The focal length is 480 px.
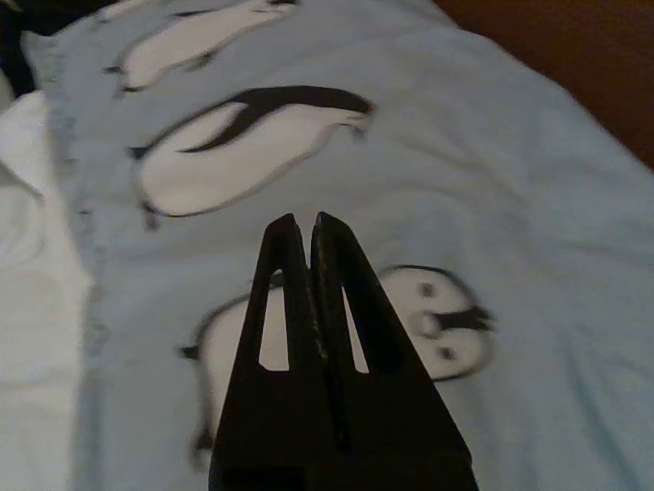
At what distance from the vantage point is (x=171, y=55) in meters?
0.300

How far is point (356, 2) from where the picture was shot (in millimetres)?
315

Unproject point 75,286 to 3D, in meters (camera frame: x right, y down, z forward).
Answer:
(-0.239, 0.039, 0.429)

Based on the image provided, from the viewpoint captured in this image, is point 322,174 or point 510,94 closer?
point 322,174

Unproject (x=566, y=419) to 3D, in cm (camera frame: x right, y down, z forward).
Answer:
(8.5, 6.2, 17.9)

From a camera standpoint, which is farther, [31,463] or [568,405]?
[31,463]

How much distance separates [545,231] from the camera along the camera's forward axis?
0.213 meters

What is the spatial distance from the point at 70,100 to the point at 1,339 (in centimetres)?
22.4

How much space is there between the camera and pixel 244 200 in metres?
0.218

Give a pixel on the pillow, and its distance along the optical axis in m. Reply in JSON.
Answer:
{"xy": [465, 166], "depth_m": 0.228}

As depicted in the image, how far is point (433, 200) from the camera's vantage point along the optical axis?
21.5 cm

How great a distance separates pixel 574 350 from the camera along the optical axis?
0.620 ft

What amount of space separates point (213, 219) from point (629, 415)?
179 mm

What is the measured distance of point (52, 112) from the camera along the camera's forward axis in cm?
36.7

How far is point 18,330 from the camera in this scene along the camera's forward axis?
0.404 meters

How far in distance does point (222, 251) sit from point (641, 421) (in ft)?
0.556

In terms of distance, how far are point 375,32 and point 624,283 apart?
7.51 inches
